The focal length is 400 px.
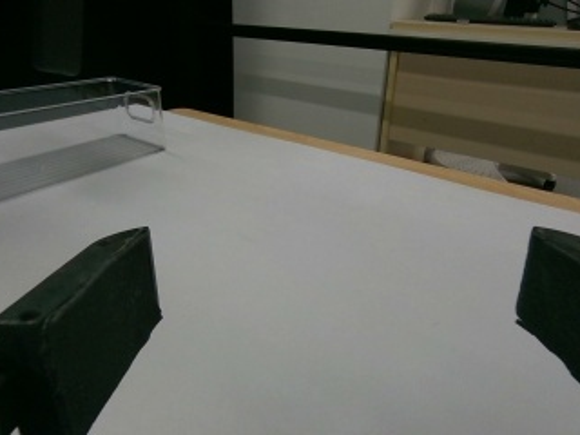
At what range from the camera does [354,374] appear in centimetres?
19.6

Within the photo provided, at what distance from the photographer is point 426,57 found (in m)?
1.36

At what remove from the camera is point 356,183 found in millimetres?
403

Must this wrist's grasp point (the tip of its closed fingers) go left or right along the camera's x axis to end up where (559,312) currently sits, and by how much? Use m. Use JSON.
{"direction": "right", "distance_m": 0.048}

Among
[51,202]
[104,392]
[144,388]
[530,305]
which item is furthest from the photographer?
[51,202]

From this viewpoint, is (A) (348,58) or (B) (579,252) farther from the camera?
(A) (348,58)

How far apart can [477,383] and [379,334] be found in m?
0.05

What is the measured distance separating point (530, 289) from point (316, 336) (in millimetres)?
141

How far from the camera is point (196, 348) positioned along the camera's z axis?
211 millimetres

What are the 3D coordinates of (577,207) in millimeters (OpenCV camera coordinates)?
(305, -11, 406)

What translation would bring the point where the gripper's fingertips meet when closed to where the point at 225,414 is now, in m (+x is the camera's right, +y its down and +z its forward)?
(-0.041, 0.082, 0.065)

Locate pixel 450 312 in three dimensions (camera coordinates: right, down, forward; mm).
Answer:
(98, 58, 236)

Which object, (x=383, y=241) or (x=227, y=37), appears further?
(x=227, y=37)

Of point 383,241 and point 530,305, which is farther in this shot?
point 383,241

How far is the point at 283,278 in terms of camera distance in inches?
10.41

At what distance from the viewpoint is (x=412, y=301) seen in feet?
0.80

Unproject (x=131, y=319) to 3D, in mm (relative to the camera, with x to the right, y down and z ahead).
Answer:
(-32, 21, 80)

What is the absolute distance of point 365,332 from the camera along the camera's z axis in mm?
222

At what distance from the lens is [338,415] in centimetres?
17.6

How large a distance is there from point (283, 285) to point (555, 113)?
1314 millimetres

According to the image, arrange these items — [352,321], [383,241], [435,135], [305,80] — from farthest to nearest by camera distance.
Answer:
[305,80]
[435,135]
[383,241]
[352,321]

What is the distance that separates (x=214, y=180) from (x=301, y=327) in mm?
224

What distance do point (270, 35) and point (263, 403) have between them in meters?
1.32

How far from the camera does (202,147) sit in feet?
1.64

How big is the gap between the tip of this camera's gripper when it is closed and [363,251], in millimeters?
189

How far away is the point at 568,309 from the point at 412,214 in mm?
268

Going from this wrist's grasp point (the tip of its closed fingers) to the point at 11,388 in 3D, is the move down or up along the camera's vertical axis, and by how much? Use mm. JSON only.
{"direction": "down", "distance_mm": 19}
